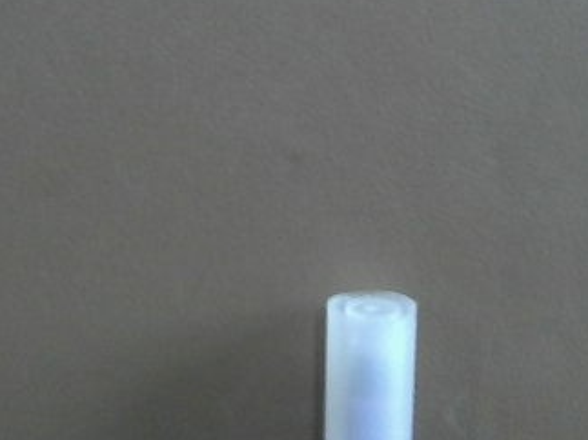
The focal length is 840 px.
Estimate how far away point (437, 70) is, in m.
0.148
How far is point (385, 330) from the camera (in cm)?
14.2
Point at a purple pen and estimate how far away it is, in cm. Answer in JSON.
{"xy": [368, 324], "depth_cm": 14.2}
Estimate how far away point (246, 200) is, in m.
0.150
